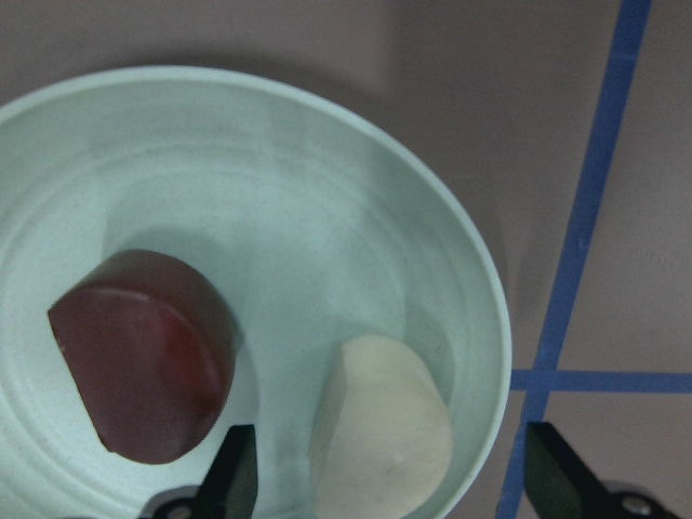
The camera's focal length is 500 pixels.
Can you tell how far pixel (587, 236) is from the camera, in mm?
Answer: Close to 180 millimetres.
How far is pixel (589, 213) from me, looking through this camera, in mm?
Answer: About 177 millimetres.
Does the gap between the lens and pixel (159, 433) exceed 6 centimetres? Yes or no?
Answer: Yes.
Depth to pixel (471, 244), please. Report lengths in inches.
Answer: Roughly 5.9 inches from the viewpoint.
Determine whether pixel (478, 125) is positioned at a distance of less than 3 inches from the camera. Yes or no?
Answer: No.
